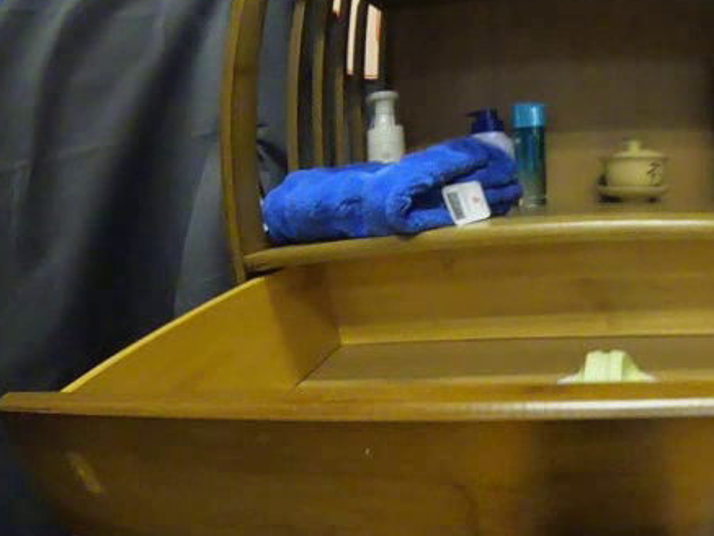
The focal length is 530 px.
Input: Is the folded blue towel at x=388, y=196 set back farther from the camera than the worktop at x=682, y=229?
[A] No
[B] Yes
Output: [B] Yes
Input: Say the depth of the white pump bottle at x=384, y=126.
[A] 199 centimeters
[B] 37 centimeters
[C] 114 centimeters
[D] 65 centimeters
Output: [D] 65 centimeters
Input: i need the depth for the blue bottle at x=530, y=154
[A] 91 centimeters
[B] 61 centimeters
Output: [B] 61 centimeters
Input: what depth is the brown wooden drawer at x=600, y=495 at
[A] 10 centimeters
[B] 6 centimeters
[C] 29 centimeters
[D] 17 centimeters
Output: [A] 10 centimeters
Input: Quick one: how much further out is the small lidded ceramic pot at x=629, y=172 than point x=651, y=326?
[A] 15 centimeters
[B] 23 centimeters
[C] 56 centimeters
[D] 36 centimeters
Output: [A] 15 centimeters
